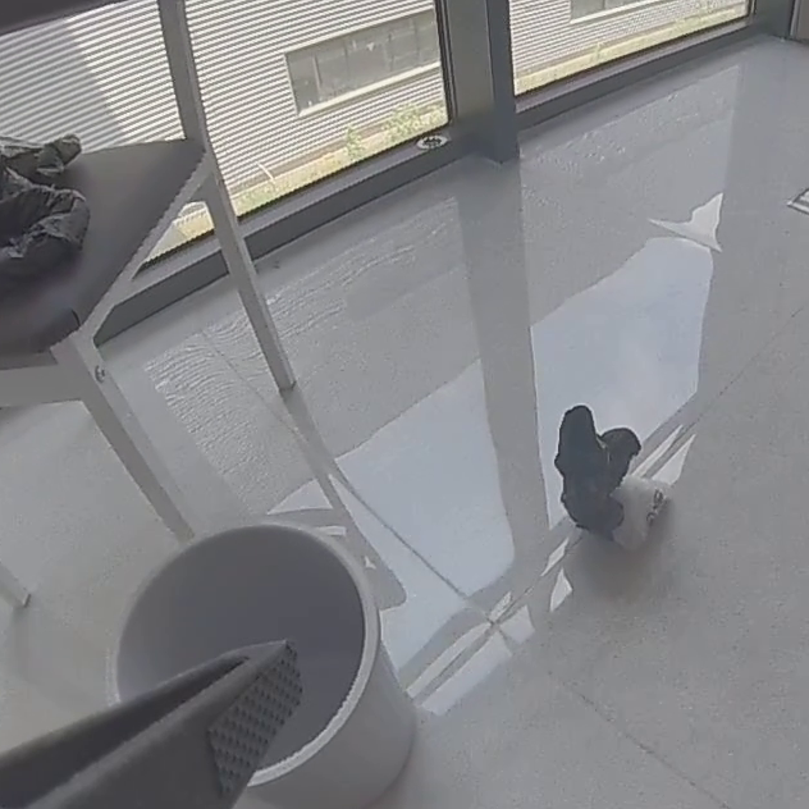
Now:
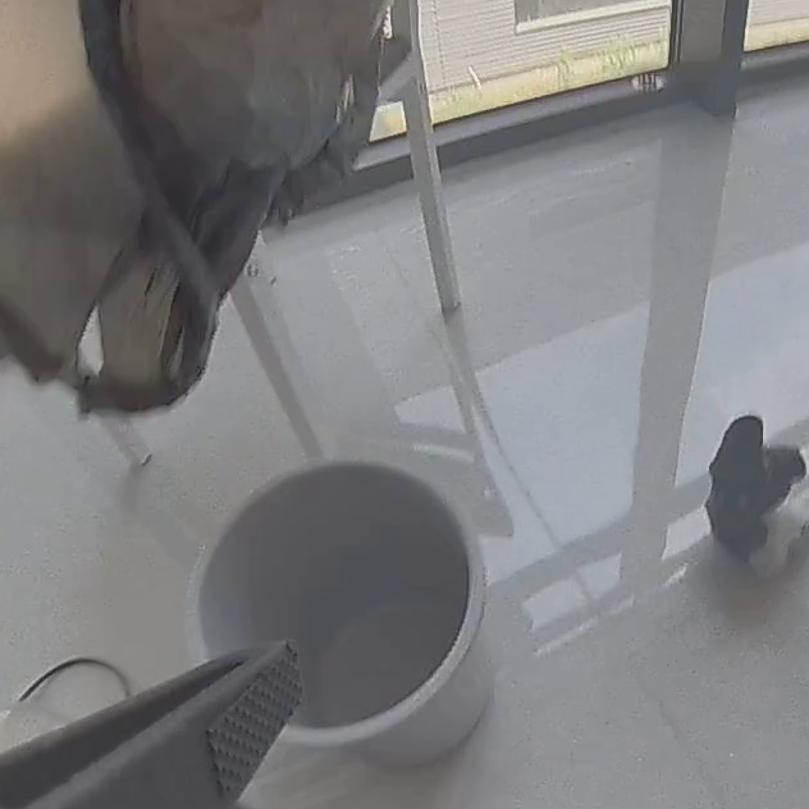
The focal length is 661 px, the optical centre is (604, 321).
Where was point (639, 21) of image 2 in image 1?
[416, 86]
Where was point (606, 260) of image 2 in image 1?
[426, 311]
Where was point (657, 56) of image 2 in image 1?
[438, 117]
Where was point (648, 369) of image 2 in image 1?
[486, 399]
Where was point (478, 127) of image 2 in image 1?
[279, 213]
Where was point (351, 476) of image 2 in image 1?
[232, 544]
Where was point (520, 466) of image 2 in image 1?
[388, 514]
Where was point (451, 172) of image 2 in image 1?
[262, 260]
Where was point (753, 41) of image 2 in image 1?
[524, 84]
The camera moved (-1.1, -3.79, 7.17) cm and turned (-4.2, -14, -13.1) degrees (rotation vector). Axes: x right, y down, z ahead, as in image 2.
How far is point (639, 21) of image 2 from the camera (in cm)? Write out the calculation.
Match in image 1: (416, 86)
Lens distortion: too large to triangulate
Depth by eye ≈ 140.2 cm
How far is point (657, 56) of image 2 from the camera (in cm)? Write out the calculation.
Match in image 1: (438, 117)
Lens distortion: too large to triangulate
Depth by eye ≈ 148.7 cm
